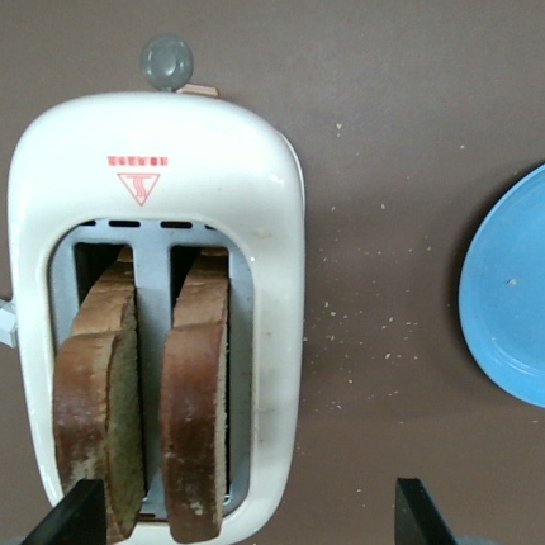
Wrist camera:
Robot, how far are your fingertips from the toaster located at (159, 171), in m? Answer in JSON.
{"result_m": 0.125}
